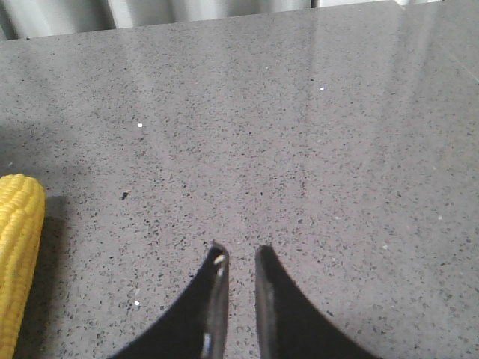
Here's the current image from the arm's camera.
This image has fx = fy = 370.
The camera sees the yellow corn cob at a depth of 25 centimetres.
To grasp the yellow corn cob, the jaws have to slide left.
